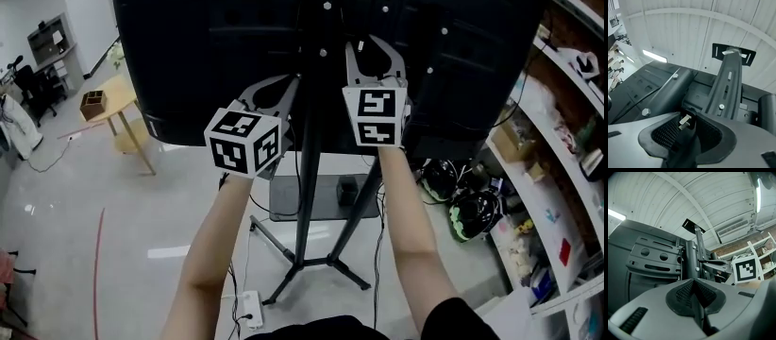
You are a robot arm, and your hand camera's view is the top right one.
Work out how far the screen stand located at (730,77) is from the camera's viewpoint. [feet]
0.6 feet from the camera.
how far is it the screen stand located at (730,77) to the spot at pixel (695,51)
[feet]
Looks like 5.7 feet.
What's the range from the camera to the spot at pixel (697,49)? [feet]
Roughly 5.3 feet.
